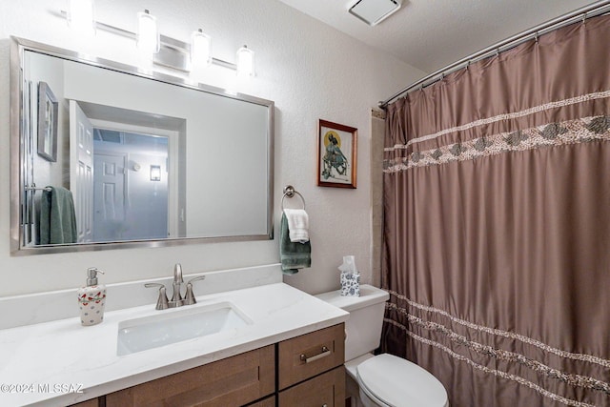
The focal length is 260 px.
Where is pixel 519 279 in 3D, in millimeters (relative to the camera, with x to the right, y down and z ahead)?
(990, 351, 1217)

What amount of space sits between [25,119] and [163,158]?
0.44 m

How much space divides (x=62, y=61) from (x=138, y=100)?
257 mm

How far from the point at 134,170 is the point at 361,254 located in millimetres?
1420

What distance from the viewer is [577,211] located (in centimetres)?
107

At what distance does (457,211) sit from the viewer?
146 centimetres

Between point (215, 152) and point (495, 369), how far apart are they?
67.7 inches

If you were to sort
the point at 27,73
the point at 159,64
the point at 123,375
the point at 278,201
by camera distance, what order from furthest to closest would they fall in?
the point at 278,201 > the point at 159,64 > the point at 27,73 > the point at 123,375

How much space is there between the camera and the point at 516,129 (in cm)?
123

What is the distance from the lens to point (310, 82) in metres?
1.59

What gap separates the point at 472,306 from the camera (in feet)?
4.53

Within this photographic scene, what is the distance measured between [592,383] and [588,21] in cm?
141

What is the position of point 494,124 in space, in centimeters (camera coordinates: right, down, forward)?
(94, -39, 131)

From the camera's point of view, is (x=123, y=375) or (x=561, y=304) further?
(x=561, y=304)

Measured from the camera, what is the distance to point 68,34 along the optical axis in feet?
3.27

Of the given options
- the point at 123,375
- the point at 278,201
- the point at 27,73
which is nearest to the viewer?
the point at 123,375

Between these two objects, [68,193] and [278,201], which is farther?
[278,201]

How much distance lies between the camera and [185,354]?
72 cm

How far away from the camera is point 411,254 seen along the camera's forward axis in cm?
171

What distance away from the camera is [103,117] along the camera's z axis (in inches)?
41.1

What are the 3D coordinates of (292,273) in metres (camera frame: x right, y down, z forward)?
(-0.07, 0.37, 1.42)

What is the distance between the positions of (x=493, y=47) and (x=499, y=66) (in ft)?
0.33

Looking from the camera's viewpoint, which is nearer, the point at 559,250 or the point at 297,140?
the point at 559,250
